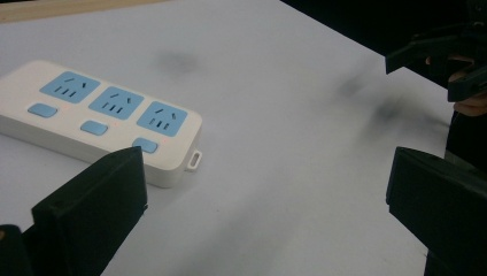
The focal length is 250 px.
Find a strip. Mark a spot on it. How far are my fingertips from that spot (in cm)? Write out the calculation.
Where the fingertips would meet: pixel (264, 154), depth ≈ 11.4 cm
Strip: pixel (100, 117), depth ≈ 20.2 cm
Forward = object depth − fingertip depth = 20.2 − 11.4 = 8.8 cm
Right of the fingertips ≈ -12.6 cm
Down from the fingertips ≈ -2.4 cm
Total distance = √(forward² + right² + down²) = √(8.8² + (-12.6)² + (-2.4)²) = 15.6 cm
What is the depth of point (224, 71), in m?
0.342
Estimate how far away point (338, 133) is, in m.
0.315
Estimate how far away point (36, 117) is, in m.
0.187
